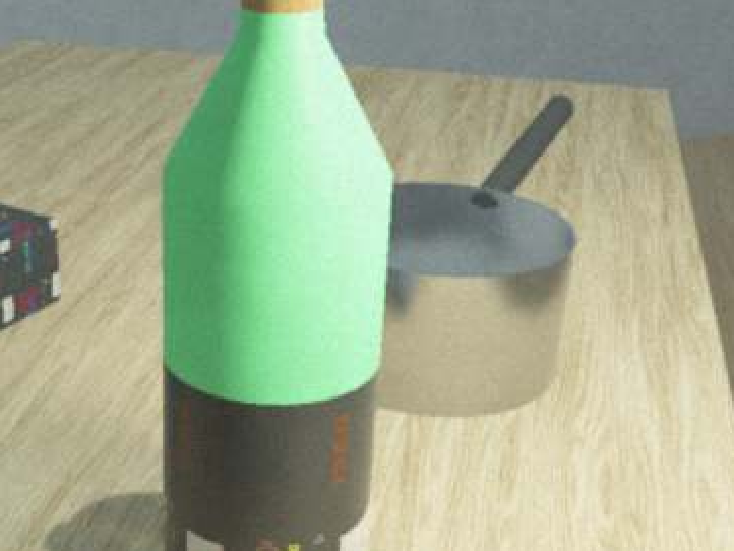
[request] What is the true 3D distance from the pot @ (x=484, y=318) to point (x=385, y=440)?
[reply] 0.094 metres.
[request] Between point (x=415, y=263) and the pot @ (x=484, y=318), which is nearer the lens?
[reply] The pot @ (x=484, y=318).
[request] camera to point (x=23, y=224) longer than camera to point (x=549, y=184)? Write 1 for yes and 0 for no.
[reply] 0
